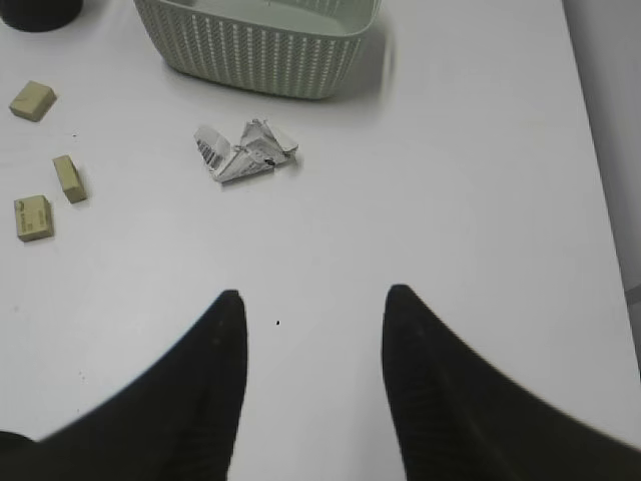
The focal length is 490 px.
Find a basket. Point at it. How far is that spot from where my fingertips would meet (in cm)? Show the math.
Where the fingertips would meet: pixel (317, 324), depth ~ 12.1 cm
Basket: pixel (281, 47), depth ~ 39.6 cm
Forward = object depth - fingertip depth = 39.6 - 12.1 = 27.5 cm
Right of the fingertips ~ -3.2 cm
Down from the fingertips ~ -16.5 cm
Distance = sqrt(forward**2 + right**2 + down**2) = sqrt(27.5**2 + (-3.2)**2 + (-16.5)**2) = 32.2 cm
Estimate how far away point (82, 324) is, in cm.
34.5
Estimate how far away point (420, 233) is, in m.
0.411
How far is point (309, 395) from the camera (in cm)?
34.1
